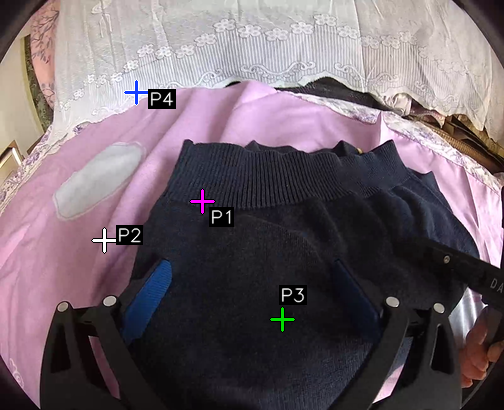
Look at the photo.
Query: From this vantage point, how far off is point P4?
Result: Approx. 0.393 m.
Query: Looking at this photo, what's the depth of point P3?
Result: Approx. 0.090 m.
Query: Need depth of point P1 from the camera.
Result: Approx. 0.140 m.
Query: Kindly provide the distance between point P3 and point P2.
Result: Approx. 0.137 m.
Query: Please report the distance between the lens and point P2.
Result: Approx. 0.117 m.
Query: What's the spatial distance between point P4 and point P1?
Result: Approx. 0.485 m.
